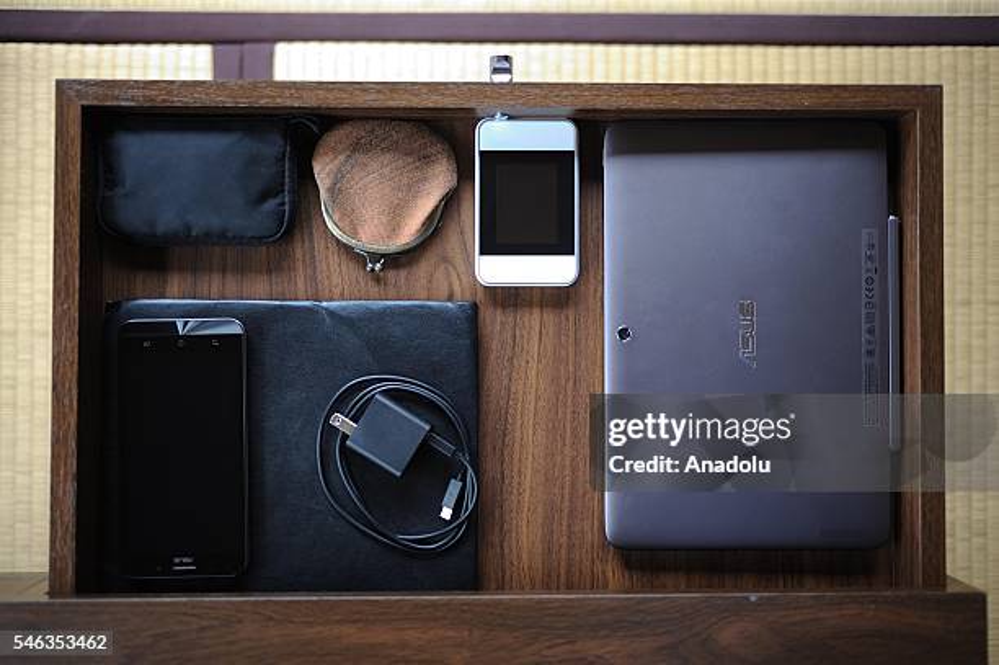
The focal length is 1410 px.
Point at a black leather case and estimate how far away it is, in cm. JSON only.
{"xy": [291, 435], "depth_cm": 87.5}
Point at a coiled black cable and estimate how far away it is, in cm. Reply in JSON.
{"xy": [359, 510], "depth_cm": 86.7}
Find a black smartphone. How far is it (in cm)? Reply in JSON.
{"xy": [182, 446], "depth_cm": 85.6}
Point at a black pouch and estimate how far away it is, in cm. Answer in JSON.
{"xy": [196, 178], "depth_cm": 87.0}
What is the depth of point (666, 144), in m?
0.874
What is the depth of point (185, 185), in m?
0.868
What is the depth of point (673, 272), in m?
0.873
